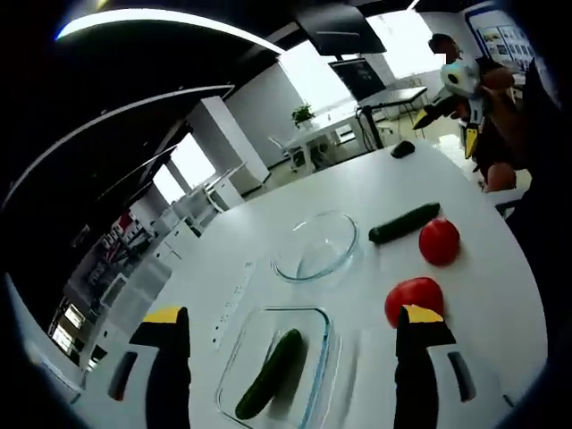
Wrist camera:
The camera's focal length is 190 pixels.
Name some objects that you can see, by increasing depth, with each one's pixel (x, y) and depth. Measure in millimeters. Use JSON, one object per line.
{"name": "red tomato", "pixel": [424, 292], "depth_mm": 155}
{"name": "red tomato", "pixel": [439, 240], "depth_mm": 197}
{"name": "green cucumber", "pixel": [406, 223], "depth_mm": 288}
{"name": "white power strip", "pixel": [220, 327], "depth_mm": 349}
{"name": "round glass bowl", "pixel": [318, 246], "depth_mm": 408}
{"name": "black computer mouse", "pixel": [404, 148], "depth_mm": 508}
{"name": "black monitor", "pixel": [357, 75], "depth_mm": 653}
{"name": "white desk", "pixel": [325, 123], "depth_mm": 2055}
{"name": "green potted plant", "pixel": [303, 114], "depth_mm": 2424}

